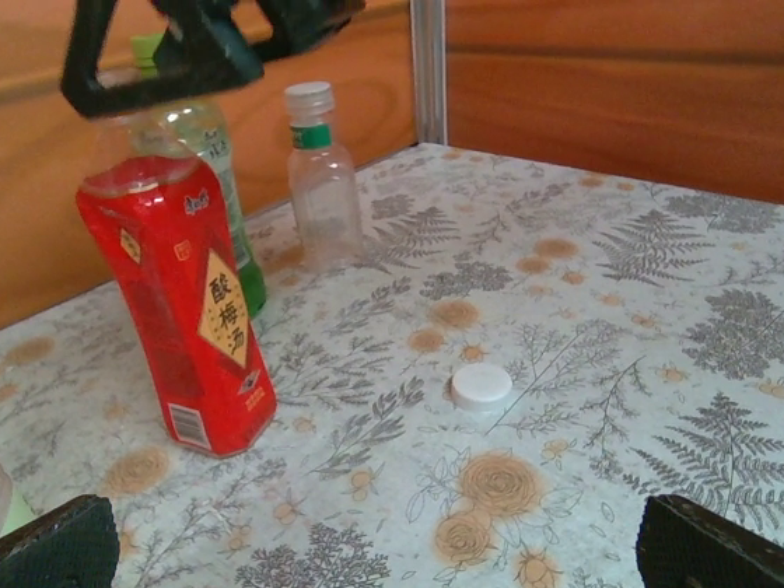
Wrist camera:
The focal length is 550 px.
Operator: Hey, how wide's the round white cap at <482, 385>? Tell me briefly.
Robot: 39 mm
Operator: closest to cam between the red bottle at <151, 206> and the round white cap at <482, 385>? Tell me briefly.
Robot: The red bottle, it seems.
